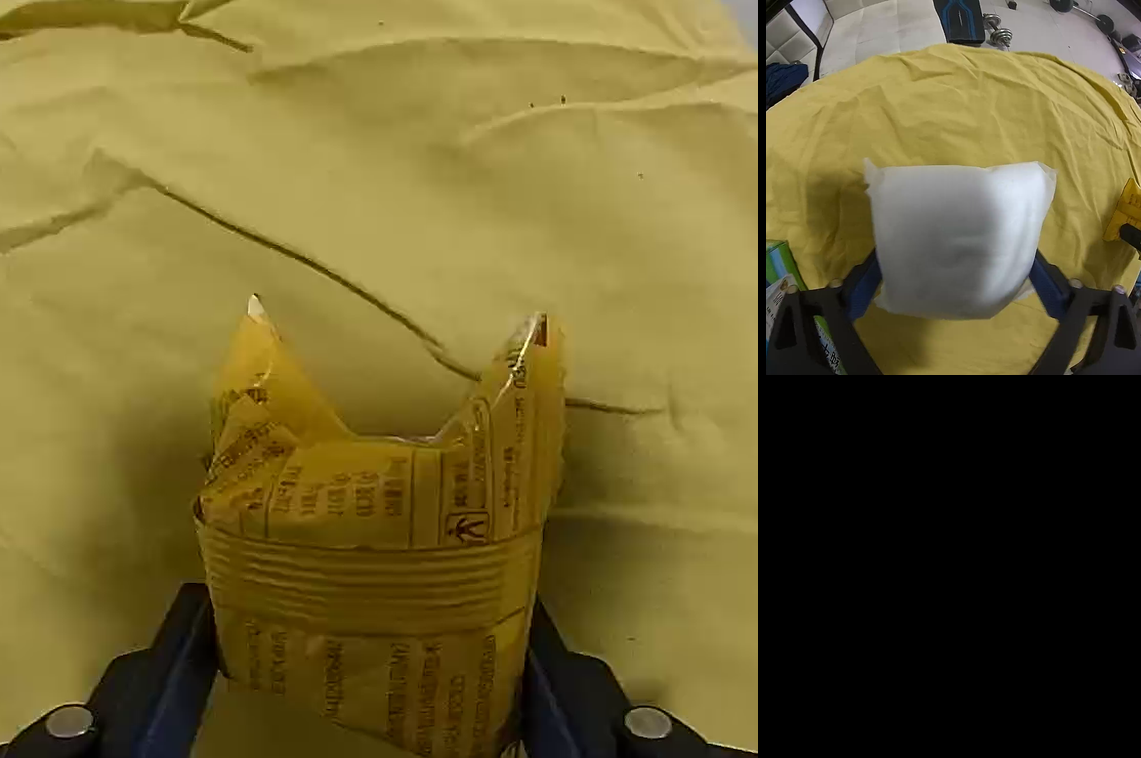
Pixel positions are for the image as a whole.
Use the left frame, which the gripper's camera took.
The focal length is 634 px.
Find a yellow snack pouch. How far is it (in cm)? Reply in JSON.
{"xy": [382, 552], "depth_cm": 8.0}
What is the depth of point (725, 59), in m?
0.099
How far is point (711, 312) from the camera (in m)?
0.104
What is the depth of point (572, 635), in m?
0.114
